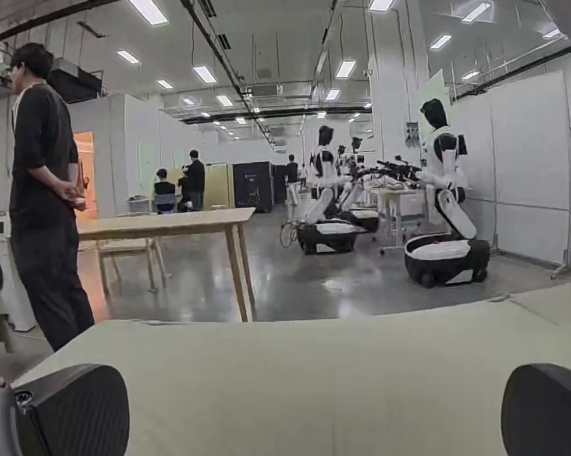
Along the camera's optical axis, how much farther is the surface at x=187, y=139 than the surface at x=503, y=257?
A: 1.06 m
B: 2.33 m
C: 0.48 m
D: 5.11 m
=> D
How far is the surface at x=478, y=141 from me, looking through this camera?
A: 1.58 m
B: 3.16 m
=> B
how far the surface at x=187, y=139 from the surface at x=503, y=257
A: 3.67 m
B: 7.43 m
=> B
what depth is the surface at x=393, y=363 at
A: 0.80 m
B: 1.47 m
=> A
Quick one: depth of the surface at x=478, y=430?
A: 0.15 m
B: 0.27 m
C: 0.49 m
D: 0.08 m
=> C
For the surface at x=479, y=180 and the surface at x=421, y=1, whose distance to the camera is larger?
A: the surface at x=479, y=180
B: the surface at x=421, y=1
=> B
